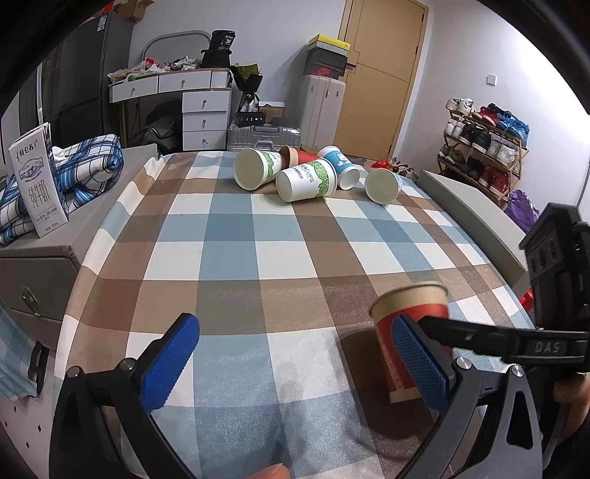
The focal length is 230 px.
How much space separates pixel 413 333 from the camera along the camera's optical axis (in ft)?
0.279

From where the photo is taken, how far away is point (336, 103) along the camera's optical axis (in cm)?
137.5

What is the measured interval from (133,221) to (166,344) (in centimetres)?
26.8

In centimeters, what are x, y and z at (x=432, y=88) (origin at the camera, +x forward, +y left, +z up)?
(150.0, -136.5, 161.7)

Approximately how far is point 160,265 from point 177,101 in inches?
72.90

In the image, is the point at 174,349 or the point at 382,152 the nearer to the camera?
the point at 174,349

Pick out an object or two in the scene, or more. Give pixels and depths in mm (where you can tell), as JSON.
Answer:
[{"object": "milk carton", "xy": [37, 184]}, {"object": "table", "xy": [228, 258], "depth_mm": 244}, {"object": "red cup", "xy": [385, 338], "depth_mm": 147}, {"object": "folded plaid blanket", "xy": [88, 165]}]

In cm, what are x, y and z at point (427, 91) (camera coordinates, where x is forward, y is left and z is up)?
(158.0, -134.4, 163.6)

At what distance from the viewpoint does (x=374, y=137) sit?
2.051 m

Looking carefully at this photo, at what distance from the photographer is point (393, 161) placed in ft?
6.582

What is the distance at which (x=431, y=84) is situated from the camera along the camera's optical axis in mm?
1488

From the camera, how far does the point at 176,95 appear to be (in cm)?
135.7

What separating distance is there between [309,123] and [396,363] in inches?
65.64

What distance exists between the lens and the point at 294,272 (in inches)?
9.62

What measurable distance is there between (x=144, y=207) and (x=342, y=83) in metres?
1.607

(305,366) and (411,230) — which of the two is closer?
(305,366)

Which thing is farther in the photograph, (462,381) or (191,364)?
(191,364)

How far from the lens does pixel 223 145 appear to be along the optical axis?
1.467 m
